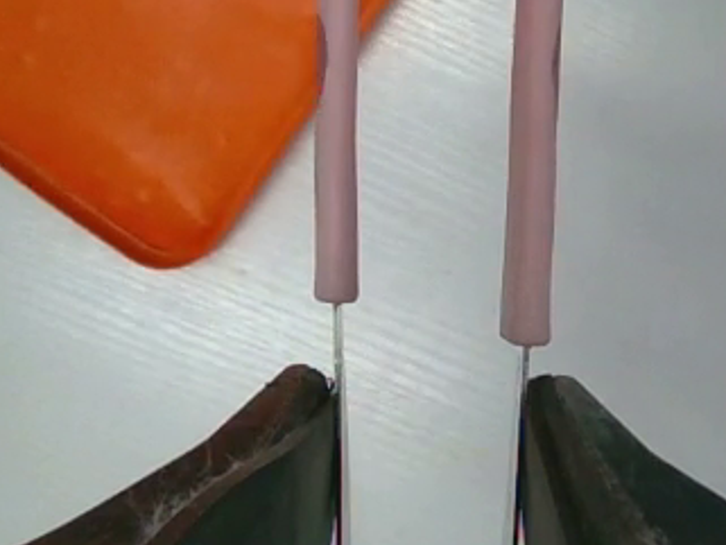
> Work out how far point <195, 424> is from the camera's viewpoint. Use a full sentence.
The distance between the camera and point <195, 424> comes out to 37.3 cm.
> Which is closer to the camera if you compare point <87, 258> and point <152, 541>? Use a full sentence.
Of point <87, 258> and point <152, 541>, the one in front from the camera's view is point <152, 541>.
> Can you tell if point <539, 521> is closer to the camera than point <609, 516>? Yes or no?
No.
